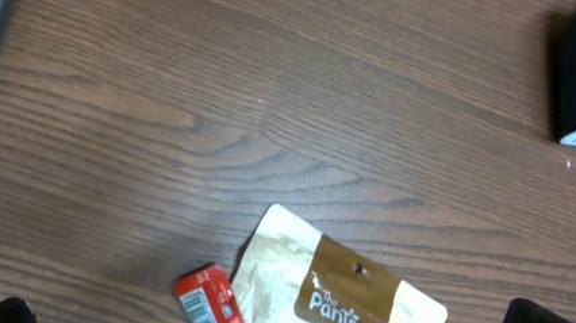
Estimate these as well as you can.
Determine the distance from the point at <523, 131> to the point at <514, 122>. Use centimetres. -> Roughly 1.2 cm.
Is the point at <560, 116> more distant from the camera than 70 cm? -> No
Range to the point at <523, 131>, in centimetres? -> 37.9 cm, roughly.
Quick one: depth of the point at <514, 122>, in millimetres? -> About 378 mm from the camera.
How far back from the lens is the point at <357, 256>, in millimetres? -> 322 mm or so.
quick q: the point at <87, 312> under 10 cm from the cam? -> No
